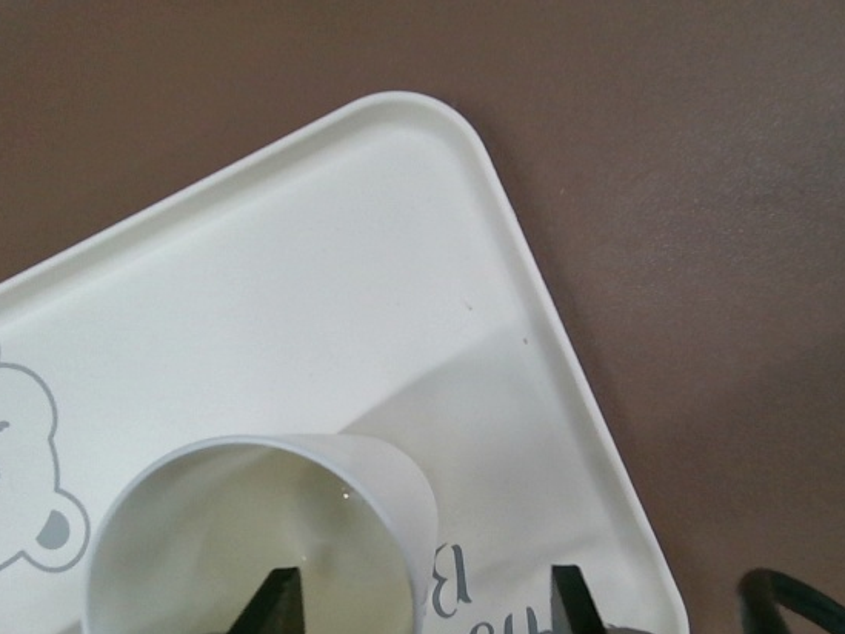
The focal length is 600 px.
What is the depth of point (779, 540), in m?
0.193
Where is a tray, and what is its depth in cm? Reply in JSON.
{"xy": [342, 283], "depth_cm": 20.9}
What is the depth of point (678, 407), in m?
0.197
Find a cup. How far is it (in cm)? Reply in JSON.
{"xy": [339, 507], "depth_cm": 20.6}
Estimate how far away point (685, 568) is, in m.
0.197
